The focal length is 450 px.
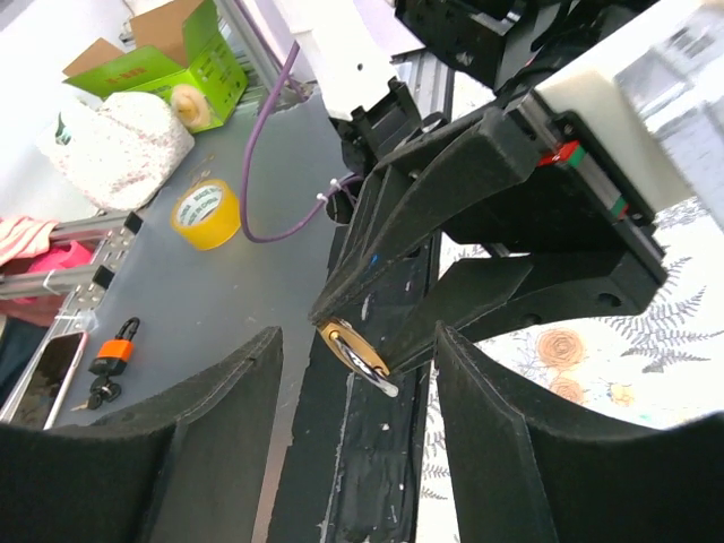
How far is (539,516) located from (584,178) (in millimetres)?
106

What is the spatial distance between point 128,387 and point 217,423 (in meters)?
0.545

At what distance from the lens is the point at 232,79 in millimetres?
844

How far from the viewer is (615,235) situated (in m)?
0.143

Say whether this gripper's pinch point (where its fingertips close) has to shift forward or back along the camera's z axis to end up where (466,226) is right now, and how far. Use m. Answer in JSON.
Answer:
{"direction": "forward", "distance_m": 0.056}

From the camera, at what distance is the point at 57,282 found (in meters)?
0.702

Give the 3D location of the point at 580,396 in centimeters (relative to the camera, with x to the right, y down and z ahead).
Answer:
(17.6, 9.6, 35.5)

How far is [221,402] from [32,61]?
2.533 m

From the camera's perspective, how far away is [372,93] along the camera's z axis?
16.29 inches

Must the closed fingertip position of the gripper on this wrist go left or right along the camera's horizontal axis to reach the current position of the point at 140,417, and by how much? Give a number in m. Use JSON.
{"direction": "left", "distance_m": 0.035}

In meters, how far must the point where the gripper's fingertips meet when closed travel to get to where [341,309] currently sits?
0.046

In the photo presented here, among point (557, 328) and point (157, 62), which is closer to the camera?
point (557, 328)

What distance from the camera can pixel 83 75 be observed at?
2.423 ft

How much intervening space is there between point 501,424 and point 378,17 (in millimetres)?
739

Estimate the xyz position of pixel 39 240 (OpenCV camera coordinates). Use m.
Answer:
(-0.580, -0.065, 0.788)

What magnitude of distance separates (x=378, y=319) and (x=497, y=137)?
35.2cm

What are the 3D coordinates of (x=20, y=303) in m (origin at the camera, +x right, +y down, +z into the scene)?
(-0.615, 0.049, 0.791)

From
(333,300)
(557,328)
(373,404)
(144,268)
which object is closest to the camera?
(333,300)

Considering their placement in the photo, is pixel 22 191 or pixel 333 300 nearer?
pixel 333 300

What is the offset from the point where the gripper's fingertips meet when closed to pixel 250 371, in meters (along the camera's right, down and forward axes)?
(-0.025, 0.003, -0.046)

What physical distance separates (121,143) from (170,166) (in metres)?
0.083

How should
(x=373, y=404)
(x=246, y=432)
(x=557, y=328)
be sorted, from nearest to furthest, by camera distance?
(x=246, y=432) → (x=557, y=328) → (x=373, y=404)

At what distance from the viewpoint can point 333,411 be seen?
0.425 m

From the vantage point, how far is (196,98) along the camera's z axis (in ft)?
2.556

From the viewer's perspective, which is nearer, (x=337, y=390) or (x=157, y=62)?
(x=337, y=390)

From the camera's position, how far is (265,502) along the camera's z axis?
39.9 cm

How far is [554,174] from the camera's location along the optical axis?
14.0 centimetres
